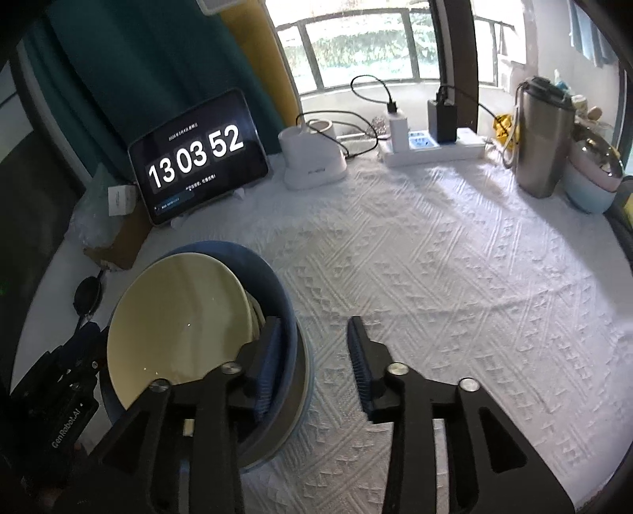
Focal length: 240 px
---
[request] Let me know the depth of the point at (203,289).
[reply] roughly 0.149 m
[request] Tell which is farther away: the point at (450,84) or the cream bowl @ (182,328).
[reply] the point at (450,84)
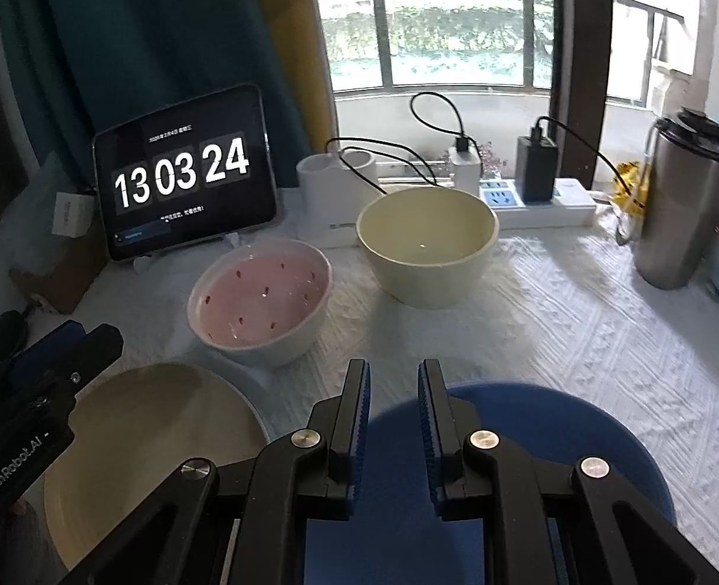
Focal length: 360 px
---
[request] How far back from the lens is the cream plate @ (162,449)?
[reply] roughly 0.230 m
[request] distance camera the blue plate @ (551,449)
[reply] roughly 0.150 m
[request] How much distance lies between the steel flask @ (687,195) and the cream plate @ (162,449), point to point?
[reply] roughly 0.468 m
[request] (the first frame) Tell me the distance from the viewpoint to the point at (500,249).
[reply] roughly 0.215 m
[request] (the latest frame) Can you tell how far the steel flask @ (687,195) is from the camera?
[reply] roughly 0.202 m
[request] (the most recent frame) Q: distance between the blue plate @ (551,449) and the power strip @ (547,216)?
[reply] roughly 0.286 m
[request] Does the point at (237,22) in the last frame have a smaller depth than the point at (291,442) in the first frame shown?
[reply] no
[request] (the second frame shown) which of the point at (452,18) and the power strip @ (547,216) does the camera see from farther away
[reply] the point at (452,18)
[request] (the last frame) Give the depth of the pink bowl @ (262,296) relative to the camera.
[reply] roughly 0.330 m
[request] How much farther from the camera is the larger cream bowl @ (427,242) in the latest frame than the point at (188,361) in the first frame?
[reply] 0.200 m
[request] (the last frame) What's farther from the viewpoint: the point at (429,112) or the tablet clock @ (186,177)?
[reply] the point at (429,112)
